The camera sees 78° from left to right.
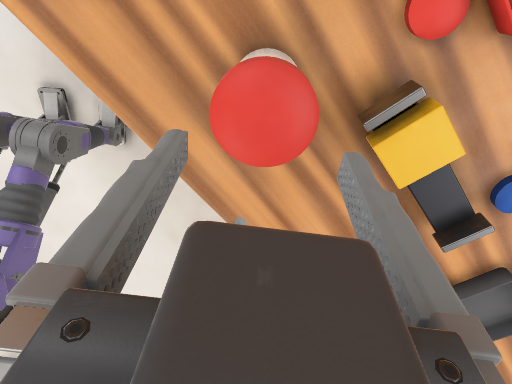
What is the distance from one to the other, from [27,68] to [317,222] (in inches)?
45.64

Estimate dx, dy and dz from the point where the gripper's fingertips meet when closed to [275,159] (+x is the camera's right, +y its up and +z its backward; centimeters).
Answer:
(0.9, 0.3, -4.9)

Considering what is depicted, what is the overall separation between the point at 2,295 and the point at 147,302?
688 millimetres

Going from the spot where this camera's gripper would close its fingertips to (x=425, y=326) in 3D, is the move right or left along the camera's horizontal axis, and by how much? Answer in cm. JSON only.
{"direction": "right", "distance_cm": 3.9}

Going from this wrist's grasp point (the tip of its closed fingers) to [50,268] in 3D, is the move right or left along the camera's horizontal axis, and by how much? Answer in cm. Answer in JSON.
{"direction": "left", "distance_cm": 5.3}

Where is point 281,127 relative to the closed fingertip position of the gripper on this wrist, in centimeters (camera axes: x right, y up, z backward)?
(1.2, 2.2, -3.3)

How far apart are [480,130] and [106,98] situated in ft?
1.259

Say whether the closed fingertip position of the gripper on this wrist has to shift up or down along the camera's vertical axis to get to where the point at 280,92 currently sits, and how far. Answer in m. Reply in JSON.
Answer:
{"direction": "up", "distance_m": 0.041}

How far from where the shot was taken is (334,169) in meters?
0.354

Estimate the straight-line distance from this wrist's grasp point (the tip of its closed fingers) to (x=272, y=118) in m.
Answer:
0.040

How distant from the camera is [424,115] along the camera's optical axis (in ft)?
0.849

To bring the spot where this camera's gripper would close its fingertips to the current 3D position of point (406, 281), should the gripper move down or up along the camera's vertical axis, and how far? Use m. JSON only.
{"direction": "down", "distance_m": 0.045}

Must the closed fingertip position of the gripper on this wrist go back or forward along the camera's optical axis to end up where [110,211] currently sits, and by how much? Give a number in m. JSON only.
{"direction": "back", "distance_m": 0.068}

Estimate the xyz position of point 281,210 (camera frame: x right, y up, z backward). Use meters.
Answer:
(0.031, -0.023, -0.387)

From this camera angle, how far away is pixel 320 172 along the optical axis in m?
0.356

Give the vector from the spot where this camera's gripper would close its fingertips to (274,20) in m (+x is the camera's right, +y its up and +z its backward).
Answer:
(0.012, 0.132, -0.110)

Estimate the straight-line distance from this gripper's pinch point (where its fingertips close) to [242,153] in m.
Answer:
0.049

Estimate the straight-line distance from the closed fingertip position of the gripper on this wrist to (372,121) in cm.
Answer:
15.1

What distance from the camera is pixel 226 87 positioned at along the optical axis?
0.631 feet

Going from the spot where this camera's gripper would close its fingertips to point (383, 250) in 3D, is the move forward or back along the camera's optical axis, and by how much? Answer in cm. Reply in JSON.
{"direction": "back", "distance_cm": 6.3}
